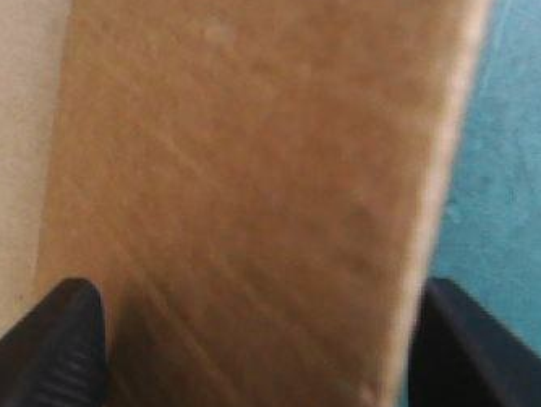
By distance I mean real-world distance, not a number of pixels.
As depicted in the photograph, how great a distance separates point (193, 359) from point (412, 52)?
0.183 ft

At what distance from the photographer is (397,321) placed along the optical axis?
0.257 feet

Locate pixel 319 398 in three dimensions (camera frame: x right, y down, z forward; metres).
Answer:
(0.005, 0.020, 0.087)

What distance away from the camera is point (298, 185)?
0.293 feet

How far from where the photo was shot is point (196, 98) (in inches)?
4.35

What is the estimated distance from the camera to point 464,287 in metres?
0.187

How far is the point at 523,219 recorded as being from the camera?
18.1 centimetres

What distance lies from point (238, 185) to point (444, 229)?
0.093 meters

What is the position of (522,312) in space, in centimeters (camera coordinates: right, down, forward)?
(5.7, 2.4, 18.8)

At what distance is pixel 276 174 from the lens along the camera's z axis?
9.3cm

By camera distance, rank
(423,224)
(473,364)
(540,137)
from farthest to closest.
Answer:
(540,137) > (473,364) > (423,224)

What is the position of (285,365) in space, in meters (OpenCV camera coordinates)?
(0.002, 0.018, 0.092)

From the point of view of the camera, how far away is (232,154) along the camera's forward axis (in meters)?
0.102

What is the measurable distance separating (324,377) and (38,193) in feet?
0.375

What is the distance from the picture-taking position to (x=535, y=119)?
175mm

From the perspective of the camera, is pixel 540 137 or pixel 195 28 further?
pixel 540 137

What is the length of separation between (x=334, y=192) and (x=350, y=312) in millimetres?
12

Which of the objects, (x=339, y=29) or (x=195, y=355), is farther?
(x=195, y=355)

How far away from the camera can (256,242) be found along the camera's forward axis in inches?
3.81

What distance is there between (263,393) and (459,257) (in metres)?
0.099

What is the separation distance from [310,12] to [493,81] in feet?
0.316

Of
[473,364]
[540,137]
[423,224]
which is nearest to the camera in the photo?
[423,224]
